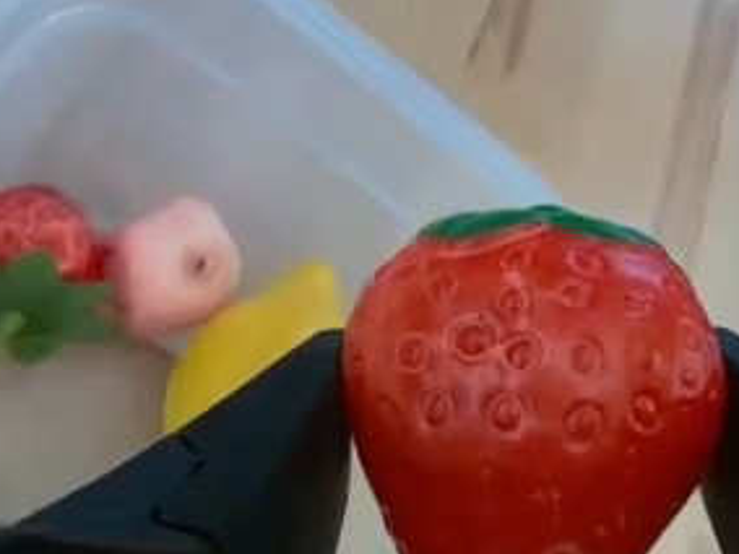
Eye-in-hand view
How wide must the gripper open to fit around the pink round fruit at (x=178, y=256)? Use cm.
2.8 cm or so.
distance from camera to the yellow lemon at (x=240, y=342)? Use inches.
Close to 6.9 in.
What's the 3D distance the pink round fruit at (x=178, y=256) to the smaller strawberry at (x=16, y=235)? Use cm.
I'd say 3.1 cm.
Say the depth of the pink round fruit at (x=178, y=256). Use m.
Close to 0.178 m.
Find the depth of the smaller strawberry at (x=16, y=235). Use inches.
Estimated at 6.6 in.
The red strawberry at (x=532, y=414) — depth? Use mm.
Approximately 79 mm.
